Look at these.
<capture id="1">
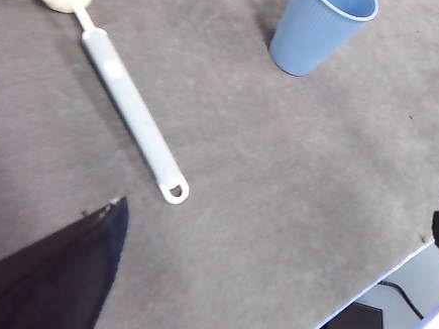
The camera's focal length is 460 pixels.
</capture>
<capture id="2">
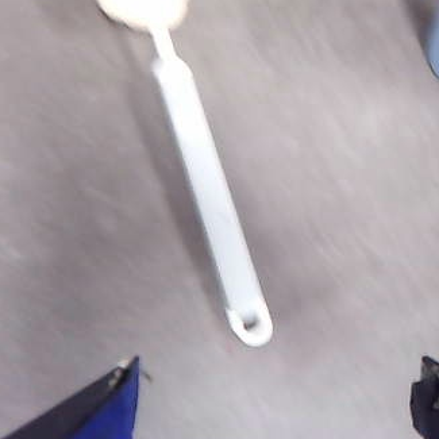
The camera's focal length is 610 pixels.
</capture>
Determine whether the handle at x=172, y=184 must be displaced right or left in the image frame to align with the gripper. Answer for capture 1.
right

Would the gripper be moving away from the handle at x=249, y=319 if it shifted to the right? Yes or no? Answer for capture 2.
yes

